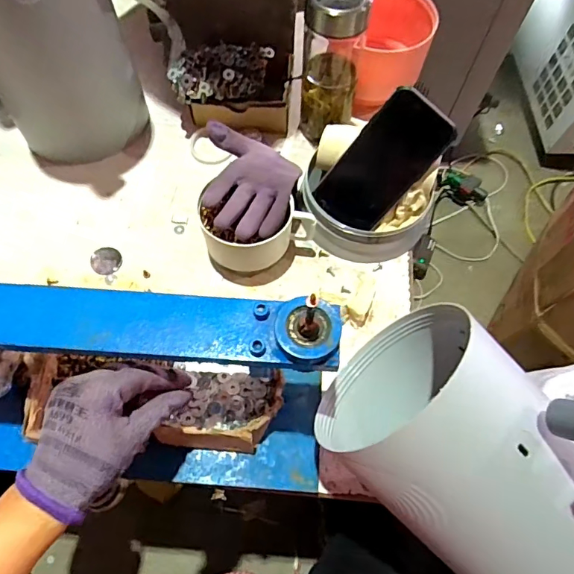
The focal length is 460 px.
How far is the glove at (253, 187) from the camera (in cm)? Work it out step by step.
Edges: (237, 131), (237, 240)
Physical span across the view ≈ 12.5 cm
Span in pixels = 240 - 131 = 109 px
Depth = focal length * physical span / span in pixels = 460 * 12.5 / 109 = 52.8 cm
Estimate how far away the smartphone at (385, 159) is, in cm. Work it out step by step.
Edges: (434, 105), (333, 219)
Physical span across the view ≈ 17.5 cm
Span in pixels = sqrt((434 - 333)^2 + (219 - 105)^2) = 152 px
Depth = focal length * physical span / span in pixels = 460 * 17.5 / 152 = 53.0 cm
